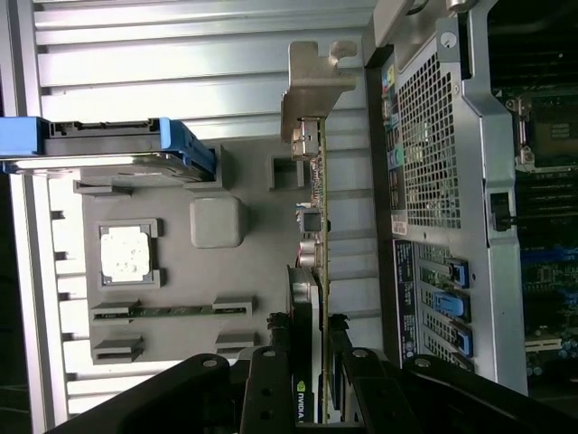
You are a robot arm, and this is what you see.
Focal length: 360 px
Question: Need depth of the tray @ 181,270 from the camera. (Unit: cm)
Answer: 34.1 centimeters

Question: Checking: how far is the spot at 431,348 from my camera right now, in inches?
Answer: 12.2 inches

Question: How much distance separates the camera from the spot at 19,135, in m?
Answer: 0.183 meters

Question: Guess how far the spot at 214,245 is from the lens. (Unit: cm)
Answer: 20.2 centimeters

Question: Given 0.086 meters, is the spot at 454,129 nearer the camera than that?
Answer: nope

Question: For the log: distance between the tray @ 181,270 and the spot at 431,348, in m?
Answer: 0.239 meters

